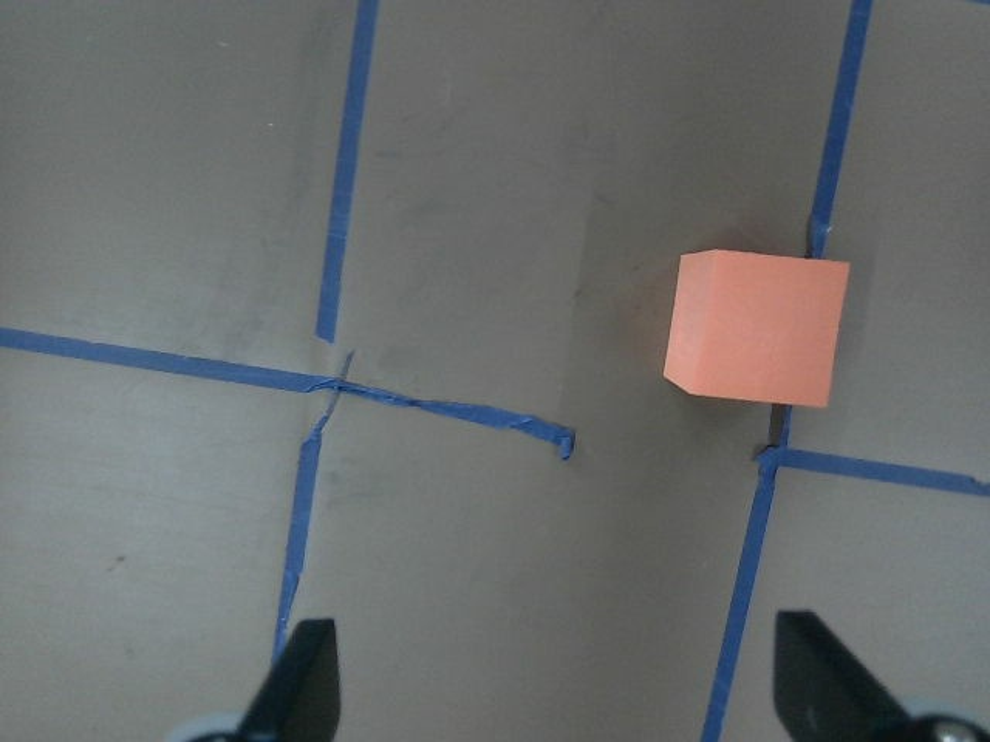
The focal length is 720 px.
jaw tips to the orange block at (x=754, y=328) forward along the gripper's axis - 15.1cm
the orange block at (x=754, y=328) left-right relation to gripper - right
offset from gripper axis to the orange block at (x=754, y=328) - right 9.5cm and up 6.2cm
